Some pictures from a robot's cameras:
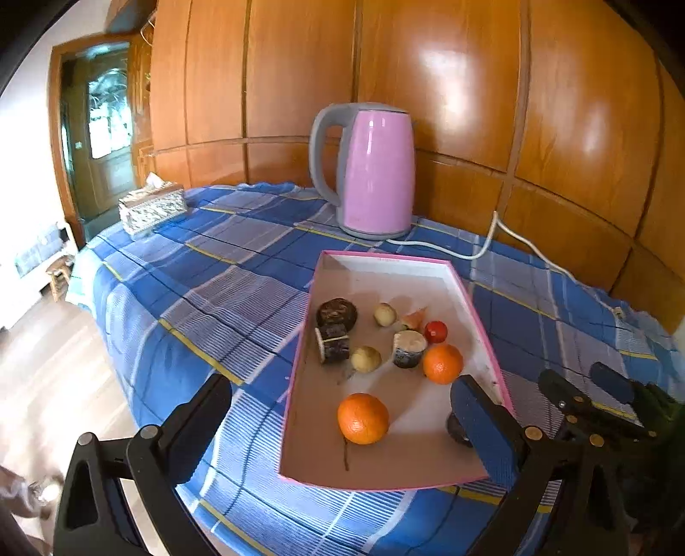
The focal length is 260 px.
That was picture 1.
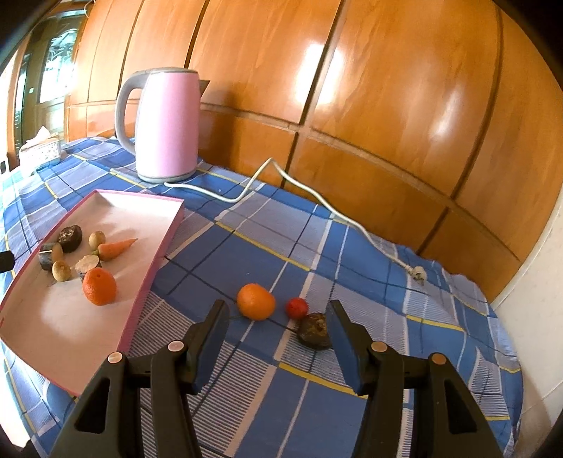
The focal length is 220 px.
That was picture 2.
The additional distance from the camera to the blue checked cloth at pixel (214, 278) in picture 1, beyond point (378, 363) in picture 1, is 5.0 inches.
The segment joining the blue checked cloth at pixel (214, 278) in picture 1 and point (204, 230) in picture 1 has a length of 8.3 inches.
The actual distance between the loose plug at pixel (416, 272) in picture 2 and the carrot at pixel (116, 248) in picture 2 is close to 19.3 inches.
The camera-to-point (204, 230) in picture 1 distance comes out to 19.7 inches.
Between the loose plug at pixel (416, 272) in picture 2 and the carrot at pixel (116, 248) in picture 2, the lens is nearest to the carrot.
